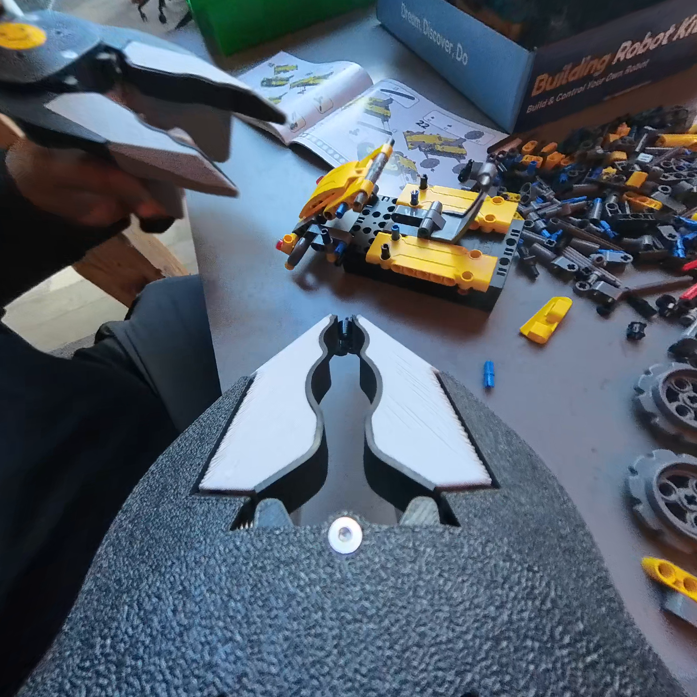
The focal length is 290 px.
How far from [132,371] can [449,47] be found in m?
0.463

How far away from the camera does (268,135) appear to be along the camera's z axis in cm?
31.9

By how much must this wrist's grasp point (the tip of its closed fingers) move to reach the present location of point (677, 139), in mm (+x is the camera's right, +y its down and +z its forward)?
(243, -140, 63)

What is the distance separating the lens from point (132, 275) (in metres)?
0.925

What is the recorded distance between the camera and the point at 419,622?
0.042m

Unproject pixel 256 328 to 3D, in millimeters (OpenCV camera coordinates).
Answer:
(-65, -14, 206)

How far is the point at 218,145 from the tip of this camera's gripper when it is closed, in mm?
185

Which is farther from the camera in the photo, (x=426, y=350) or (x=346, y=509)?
(x=426, y=350)

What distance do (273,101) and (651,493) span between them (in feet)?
1.456

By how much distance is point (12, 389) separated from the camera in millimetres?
183

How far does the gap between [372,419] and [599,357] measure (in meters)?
0.158

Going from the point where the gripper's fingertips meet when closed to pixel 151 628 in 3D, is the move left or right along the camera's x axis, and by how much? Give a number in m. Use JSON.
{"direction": "left", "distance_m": 0.027}

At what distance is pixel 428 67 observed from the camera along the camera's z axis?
13.02 inches

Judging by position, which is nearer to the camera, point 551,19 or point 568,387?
point 568,387

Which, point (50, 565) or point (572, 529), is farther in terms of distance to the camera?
point (50, 565)

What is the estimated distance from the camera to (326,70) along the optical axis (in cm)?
33.0

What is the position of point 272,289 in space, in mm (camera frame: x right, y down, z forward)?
(-57, -45, 220)

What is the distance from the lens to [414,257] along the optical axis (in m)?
0.173

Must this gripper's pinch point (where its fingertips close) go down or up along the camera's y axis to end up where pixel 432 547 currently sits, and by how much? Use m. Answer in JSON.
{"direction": "down", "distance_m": 0.048}

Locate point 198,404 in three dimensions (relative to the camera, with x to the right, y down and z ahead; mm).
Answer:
(-149, 56, 292)

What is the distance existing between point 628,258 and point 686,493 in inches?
5.25

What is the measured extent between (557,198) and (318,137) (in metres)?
0.215

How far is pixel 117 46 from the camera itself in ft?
0.591

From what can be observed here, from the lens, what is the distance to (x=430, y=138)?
271 millimetres

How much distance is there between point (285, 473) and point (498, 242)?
180 millimetres

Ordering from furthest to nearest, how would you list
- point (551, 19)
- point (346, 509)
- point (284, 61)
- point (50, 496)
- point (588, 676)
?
1. point (284, 61)
2. point (551, 19)
3. point (50, 496)
4. point (346, 509)
5. point (588, 676)

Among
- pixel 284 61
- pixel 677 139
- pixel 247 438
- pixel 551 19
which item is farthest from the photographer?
pixel 284 61
